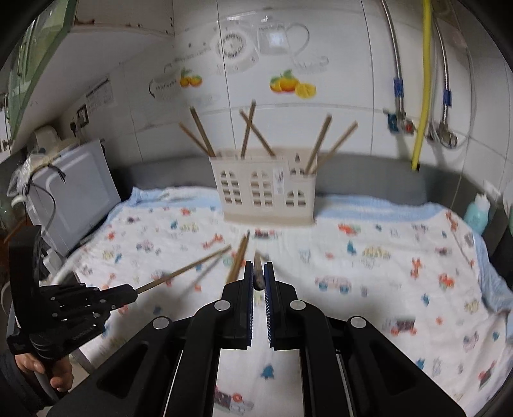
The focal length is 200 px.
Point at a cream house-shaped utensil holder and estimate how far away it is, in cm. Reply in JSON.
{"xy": [260, 189], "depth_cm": 35.5}
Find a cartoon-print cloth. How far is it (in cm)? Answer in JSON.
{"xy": [401, 267], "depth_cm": 26.1}
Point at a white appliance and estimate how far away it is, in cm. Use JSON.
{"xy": [88, 194], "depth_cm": 43.5}
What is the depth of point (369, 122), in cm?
35.2
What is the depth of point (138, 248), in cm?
37.7
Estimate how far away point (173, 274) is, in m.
0.312
